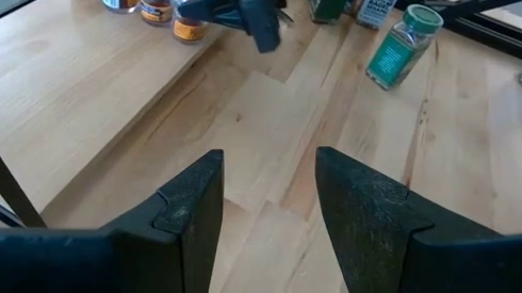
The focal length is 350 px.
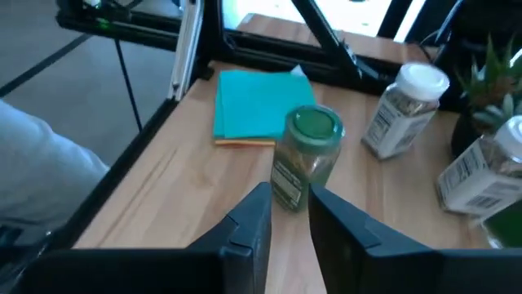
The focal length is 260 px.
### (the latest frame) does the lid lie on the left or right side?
right

